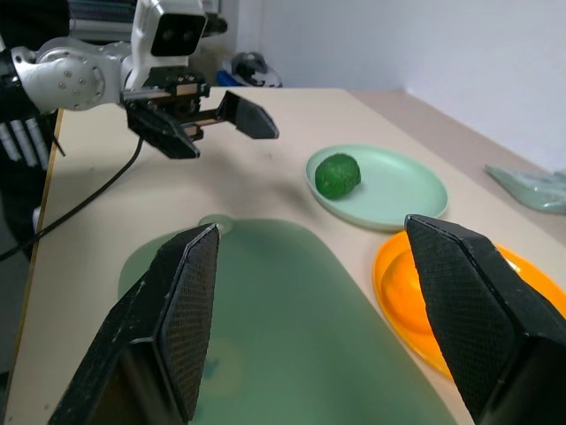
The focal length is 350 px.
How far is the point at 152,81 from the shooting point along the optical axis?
28.7cm

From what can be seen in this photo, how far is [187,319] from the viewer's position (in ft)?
0.227

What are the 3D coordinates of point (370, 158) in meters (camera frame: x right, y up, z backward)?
(0.149, 0.086, -0.560)

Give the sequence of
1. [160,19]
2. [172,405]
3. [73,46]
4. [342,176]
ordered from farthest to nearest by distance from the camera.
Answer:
1. [342,176]
2. [73,46]
3. [160,19]
4. [172,405]

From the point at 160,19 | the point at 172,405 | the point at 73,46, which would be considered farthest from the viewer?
the point at 73,46

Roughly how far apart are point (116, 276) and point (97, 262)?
2.7 cm

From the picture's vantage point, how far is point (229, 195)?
433 mm

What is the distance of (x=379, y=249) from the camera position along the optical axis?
37.3 centimetres

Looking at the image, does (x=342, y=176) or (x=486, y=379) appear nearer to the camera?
(x=486, y=379)

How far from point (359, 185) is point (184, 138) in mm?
301

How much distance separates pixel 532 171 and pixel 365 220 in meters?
0.411

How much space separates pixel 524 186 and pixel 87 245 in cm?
61.1

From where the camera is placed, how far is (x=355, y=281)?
1.135 ft

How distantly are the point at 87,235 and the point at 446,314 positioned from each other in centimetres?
35.3

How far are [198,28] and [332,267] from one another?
24.6 centimetres

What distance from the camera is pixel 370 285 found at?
1.126 feet

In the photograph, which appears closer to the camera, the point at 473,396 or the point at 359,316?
the point at 473,396

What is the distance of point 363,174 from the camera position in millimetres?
516

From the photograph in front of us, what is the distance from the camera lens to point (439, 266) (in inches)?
3.27

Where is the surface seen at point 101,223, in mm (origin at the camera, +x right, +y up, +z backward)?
(-186, -12, -363)

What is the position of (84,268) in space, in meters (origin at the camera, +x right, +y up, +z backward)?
(-0.176, -0.052, -0.314)

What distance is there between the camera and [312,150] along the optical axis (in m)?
0.563

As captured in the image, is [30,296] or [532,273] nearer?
[30,296]
